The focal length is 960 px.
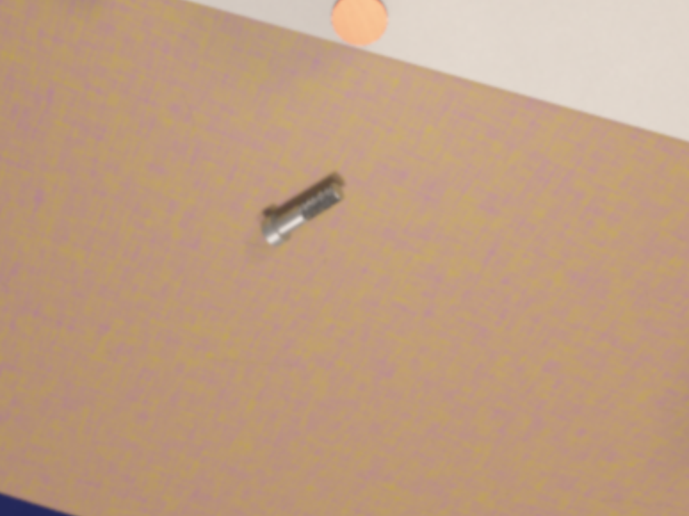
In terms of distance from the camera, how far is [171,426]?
1.924 feet

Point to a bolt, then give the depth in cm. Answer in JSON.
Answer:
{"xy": [299, 216], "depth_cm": 47.2}

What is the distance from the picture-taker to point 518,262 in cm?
49.6

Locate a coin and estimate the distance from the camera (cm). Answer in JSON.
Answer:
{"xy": [360, 18], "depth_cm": 41.8}

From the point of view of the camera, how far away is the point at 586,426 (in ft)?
1.855

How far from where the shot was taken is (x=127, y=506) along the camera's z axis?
634mm

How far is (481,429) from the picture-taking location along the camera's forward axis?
0.572 meters

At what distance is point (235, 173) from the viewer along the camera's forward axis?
0.475 m

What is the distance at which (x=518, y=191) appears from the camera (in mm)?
470

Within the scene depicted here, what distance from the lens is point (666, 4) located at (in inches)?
15.98
